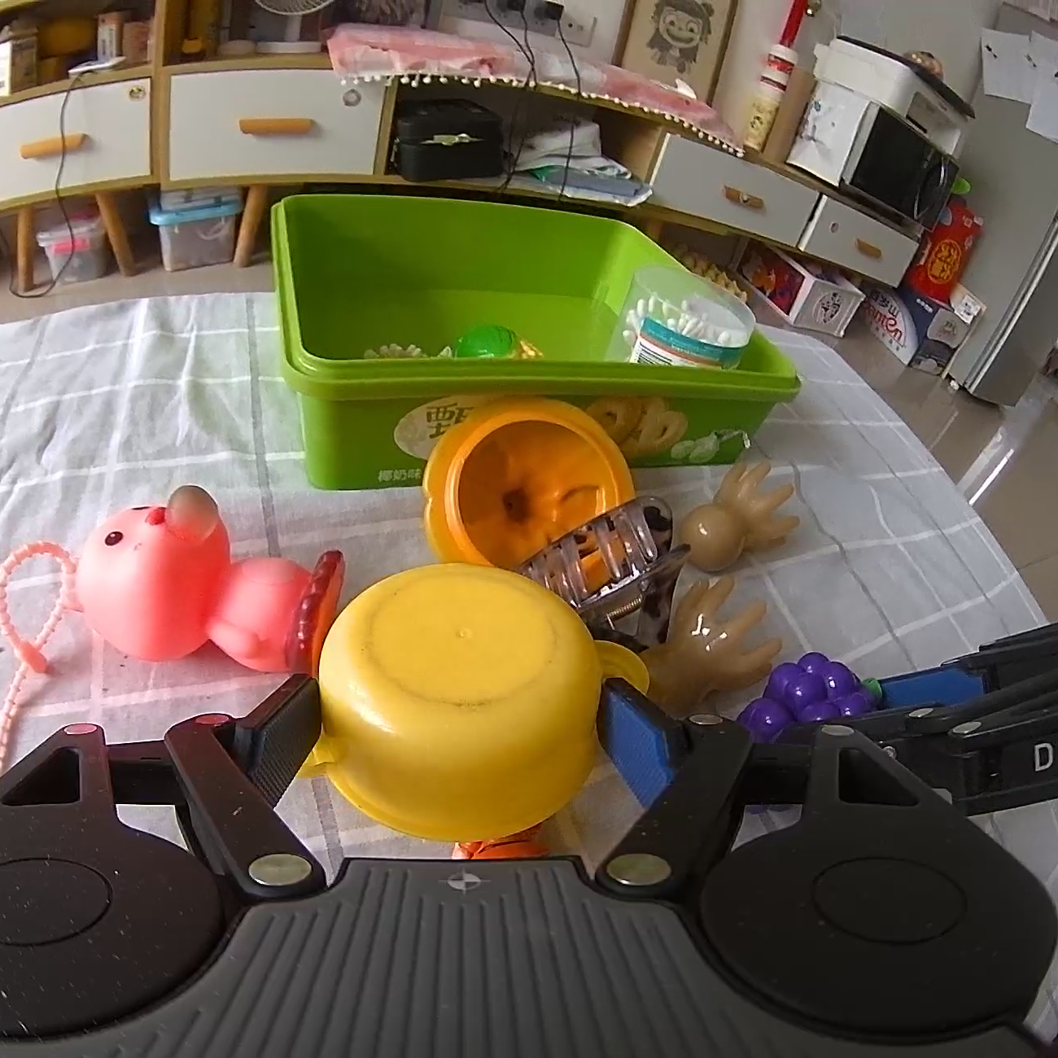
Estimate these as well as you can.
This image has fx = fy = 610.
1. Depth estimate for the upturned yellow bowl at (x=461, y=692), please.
0.124 metres
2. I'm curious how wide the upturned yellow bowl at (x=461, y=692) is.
0.068 metres
